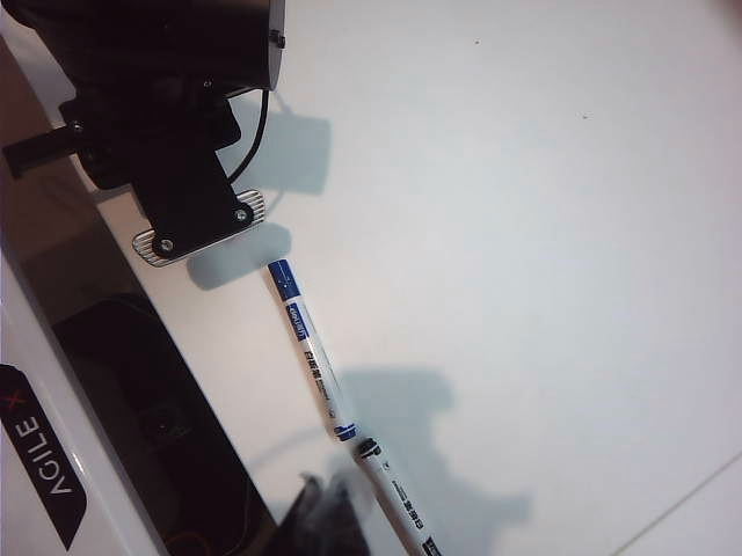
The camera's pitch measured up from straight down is 12°.
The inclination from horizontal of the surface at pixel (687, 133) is 0°.
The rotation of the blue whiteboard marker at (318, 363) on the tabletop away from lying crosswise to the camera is 67°.
